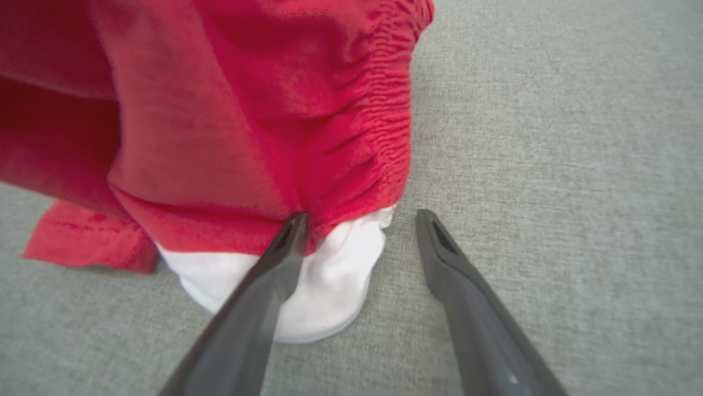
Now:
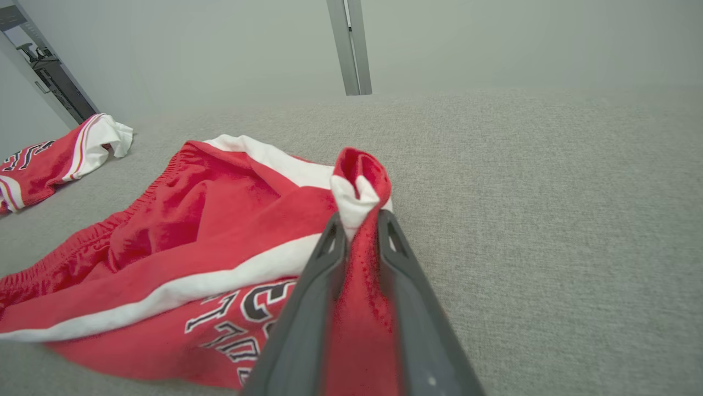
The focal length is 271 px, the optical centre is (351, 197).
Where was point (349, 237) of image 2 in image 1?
moved
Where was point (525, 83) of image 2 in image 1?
out of view
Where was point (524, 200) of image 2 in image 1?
[651, 199]
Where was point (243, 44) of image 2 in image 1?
out of view
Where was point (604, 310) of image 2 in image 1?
out of view
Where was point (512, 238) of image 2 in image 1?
[642, 292]
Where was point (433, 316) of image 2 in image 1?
on the gripper
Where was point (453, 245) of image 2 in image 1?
[525, 305]
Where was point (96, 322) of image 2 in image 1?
out of view
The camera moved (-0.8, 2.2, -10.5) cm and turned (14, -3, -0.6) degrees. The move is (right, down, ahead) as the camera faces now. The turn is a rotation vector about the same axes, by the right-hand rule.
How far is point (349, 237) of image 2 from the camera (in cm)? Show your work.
In image 1: it moved, so can't triangulate
Estimated depth ≈ 9.6 cm
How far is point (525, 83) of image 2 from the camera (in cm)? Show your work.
In image 1: out of view, so can't triangulate
Estimated depth ≈ 61.9 cm
